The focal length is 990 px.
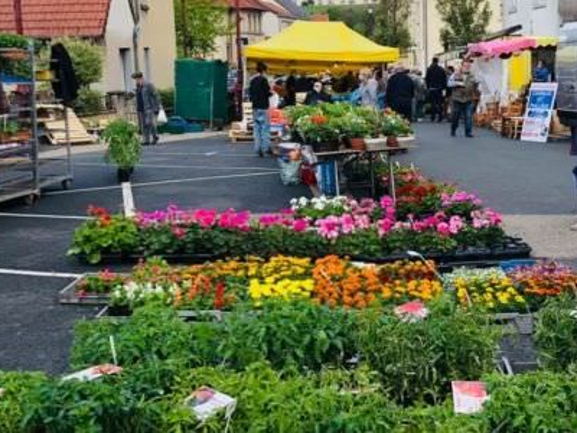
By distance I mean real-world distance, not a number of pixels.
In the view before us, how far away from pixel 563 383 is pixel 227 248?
551cm

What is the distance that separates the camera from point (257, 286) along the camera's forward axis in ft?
22.7

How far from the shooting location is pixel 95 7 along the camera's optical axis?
104 ft

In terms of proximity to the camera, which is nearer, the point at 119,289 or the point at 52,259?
the point at 119,289

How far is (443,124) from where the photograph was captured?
3029 centimetres

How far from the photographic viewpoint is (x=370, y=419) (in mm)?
3599

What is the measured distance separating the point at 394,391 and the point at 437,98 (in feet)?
91.2

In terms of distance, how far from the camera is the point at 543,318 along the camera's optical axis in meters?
5.02

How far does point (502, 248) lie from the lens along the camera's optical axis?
352 inches

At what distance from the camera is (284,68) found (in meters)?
21.8

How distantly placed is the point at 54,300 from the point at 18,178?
763cm

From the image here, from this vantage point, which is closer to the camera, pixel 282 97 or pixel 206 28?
pixel 282 97

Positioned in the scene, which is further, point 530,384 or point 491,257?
point 491,257

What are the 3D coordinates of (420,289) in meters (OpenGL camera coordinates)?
(0.90, -0.49, -6.68)

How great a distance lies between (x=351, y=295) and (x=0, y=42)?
8919mm

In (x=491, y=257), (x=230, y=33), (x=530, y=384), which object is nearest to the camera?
(x=530, y=384)

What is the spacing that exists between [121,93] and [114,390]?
29.4m

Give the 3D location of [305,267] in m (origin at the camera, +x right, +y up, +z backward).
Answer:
(0.13, -0.39, -7.60)

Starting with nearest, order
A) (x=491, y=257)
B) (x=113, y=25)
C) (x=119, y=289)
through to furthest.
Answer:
(x=119, y=289)
(x=491, y=257)
(x=113, y=25)

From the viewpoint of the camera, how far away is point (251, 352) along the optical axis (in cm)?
463

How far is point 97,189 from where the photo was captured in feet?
52.0

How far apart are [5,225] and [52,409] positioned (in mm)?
8925

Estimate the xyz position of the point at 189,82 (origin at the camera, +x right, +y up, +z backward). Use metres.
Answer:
(-3.10, 4.19, -31.11)
